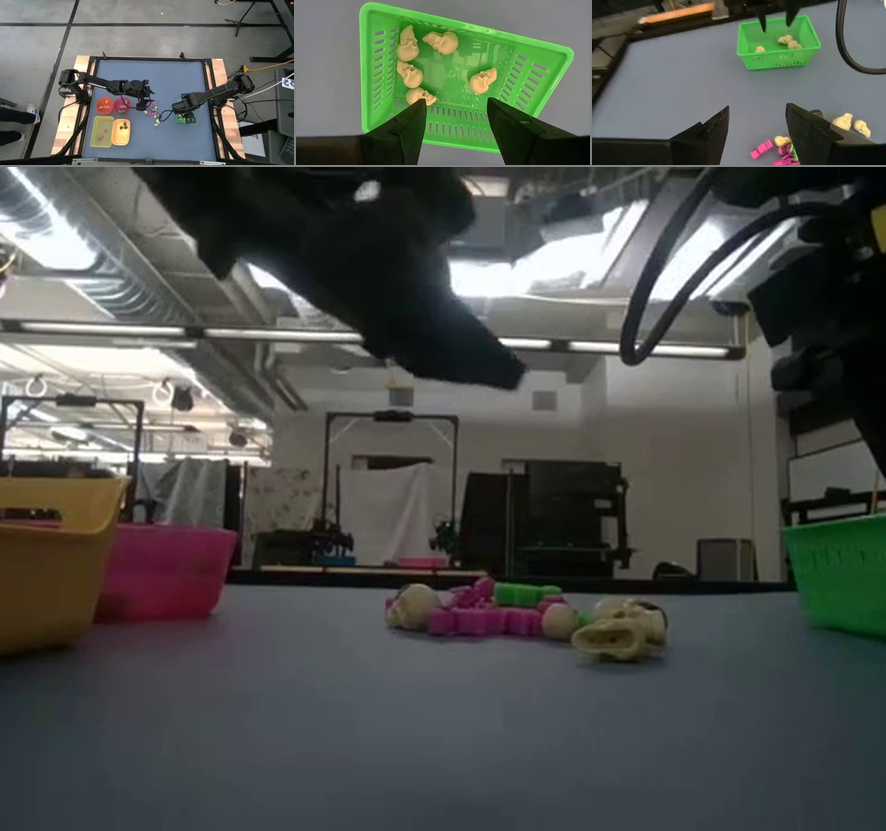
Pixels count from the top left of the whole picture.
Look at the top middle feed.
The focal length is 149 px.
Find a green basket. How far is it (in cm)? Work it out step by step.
Position in the image: (373, 54)
Opposite edges: (360, 65), (542, 107)
Size in the image = √((542 - 360)² + (107 - 65)²) = 187 px
Physical size ≈ 15.1 cm
Distance from the camera = focal length · physical size / size in the image = 149 · 15.1 / 187 = 12.0 cm
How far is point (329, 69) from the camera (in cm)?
16.9
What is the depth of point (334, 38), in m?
0.15
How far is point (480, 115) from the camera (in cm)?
18.7
